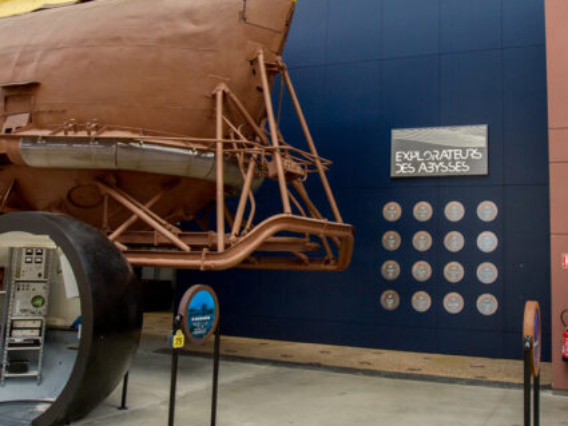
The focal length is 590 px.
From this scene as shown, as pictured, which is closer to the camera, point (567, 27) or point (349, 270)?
point (567, 27)

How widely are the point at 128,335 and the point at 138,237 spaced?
2.98 meters

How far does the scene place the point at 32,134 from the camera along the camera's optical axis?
7.38 meters

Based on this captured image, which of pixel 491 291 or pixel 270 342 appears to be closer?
pixel 491 291

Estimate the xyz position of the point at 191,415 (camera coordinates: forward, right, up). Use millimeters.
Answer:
(6053, -832, -1928)

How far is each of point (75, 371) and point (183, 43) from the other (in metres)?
4.02

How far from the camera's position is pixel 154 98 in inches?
293

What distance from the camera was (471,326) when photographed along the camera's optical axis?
9.02 meters

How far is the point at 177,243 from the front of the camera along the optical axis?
22.8 ft

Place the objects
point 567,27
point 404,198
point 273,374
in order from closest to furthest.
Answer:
1. point 567,27
2. point 273,374
3. point 404,198

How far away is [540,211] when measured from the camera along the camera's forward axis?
8518 millimetres

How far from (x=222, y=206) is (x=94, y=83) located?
226 centimetres

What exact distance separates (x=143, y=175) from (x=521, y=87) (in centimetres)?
574

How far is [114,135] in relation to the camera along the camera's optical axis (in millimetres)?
7043

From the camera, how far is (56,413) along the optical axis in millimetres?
5440

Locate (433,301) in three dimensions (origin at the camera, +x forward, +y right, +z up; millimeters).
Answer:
(9366, 2431, -1393)

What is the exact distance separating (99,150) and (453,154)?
17.2ft

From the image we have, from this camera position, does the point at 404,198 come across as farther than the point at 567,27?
Yes

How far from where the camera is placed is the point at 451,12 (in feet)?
30.9

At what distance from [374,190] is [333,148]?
1.12m

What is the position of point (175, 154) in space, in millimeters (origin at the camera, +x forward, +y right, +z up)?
(7197, -1217, 713)

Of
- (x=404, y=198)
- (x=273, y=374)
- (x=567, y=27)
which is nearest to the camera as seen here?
(x=567, y=27)

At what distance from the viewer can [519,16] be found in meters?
8.85
